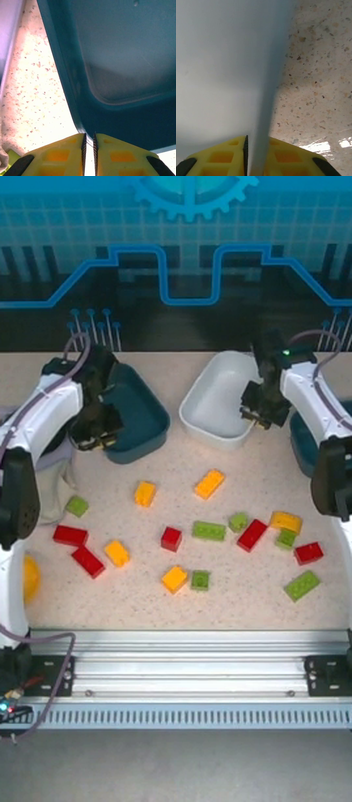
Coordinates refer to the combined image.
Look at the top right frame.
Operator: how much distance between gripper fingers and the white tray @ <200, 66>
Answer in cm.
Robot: ~8.5 centimetres
